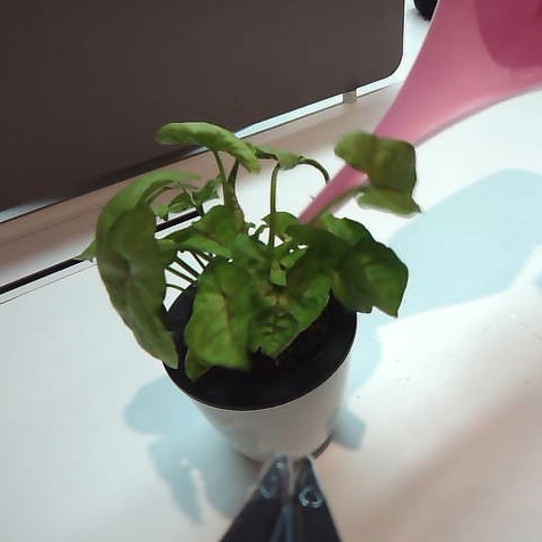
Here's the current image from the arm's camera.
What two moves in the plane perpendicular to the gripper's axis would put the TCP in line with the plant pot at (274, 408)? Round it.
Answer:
0.03 meters to the left and 0.14 meters down
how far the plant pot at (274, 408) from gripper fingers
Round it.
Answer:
0.22 meters
